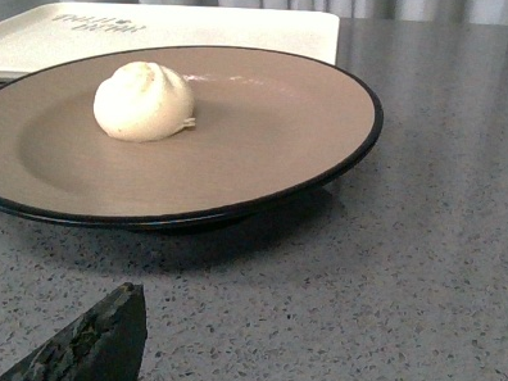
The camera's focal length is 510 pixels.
[request] Where does the plate at (287,121) sit laterally compared with the fingertips? Tell me briefly.
[reply] Something like 17 millimeters left.
[request] What is the forward (approach-axis) distance from the jaw tips to the plate at (287,121)? Tell me briefly.
[reply] Around 225 millimeters forward.
